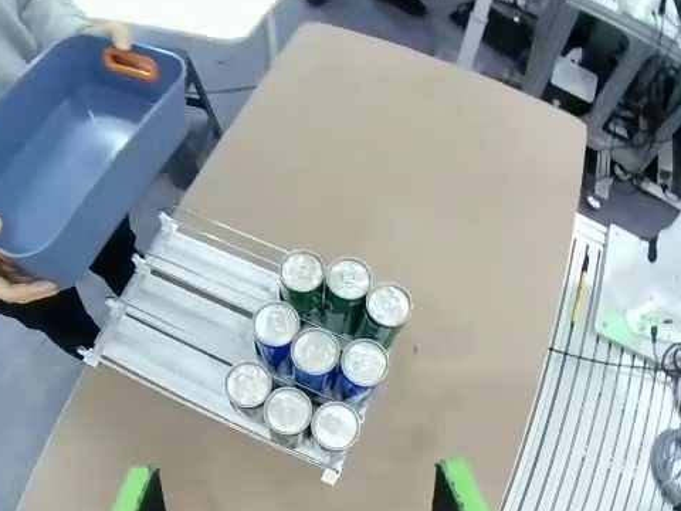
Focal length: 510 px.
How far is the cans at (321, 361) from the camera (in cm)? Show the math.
Real size ≈ 5.1 cm
Edge pixels: (291, 355), (338, 365)
Size in the image = √((338 - 291)² + (365 - 355)²) = 48 px
Depth = focal length × real size / size in the image = 510 × 5.1 / 48 = 54.2 cm
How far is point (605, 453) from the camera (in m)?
0.760
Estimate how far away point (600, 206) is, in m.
1.729
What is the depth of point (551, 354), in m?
0.824
